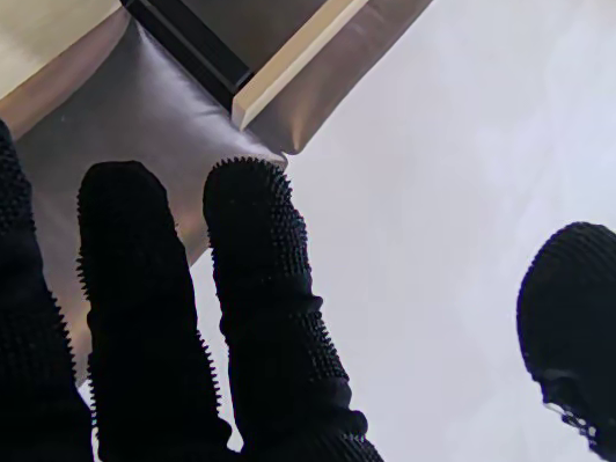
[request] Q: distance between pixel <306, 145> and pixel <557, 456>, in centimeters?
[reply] Best guess: 35.8 centimeters.
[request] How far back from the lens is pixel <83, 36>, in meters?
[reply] Roughly 0.551 meters from the viewpoint.
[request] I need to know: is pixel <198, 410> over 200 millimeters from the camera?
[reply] No.
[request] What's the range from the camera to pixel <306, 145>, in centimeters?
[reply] I'd estimate 61.5 centimeters.
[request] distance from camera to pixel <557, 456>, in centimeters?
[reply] Roughly 62.8 centimeters from the viewpoint.
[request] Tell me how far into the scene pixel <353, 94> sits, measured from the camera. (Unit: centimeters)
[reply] Pixel <353, 94> sits about 65.3 centimeters away.
